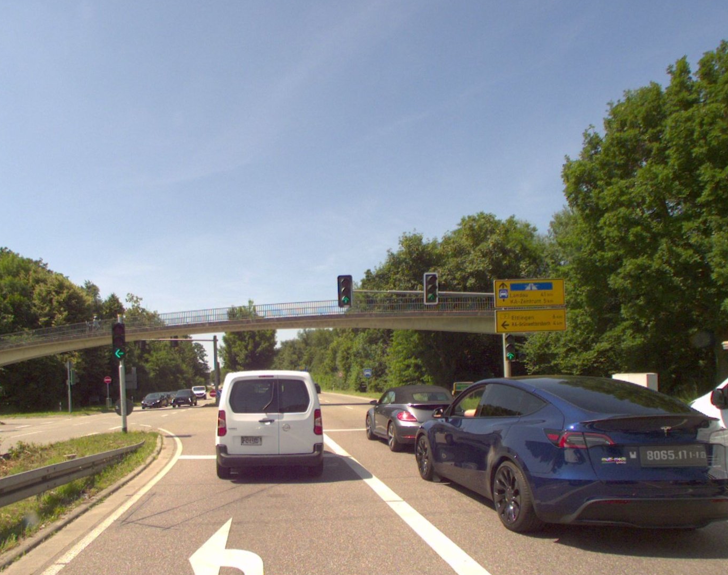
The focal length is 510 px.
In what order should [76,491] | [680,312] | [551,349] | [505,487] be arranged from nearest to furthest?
[505,487] < [76,491] < [680,312] < [551,349]

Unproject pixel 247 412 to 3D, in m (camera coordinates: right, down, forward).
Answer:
(-1.82, 1.90, 7.69)

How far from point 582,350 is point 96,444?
26.7 meters

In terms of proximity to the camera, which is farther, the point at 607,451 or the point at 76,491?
the point at 76,491

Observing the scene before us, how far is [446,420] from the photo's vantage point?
7.59 m

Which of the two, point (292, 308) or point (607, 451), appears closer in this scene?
point (607, 451)

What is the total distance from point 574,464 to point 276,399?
14.4 feet

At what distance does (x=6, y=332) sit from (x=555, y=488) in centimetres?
5752

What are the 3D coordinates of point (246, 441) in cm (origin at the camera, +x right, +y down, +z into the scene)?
(-183, 233, 758)

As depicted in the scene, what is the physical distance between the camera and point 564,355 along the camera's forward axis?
31.2 meters

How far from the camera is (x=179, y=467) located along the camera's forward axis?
28.7 feet

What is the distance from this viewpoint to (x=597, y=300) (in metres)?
27.1

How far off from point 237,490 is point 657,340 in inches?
886

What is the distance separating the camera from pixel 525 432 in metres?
5.35

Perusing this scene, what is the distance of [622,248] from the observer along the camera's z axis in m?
23.7

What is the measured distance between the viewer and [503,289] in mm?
24231

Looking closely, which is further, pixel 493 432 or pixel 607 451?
pixel 493 432

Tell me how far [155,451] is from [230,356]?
37.1 metres

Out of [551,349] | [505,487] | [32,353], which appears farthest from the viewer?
[32,353]

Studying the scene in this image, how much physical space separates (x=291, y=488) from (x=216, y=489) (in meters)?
1.12

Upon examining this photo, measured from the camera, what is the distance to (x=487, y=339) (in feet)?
153

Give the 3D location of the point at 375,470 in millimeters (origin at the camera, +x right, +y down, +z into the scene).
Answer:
(195, 3183, 8919)

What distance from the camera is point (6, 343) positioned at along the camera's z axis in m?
44.6
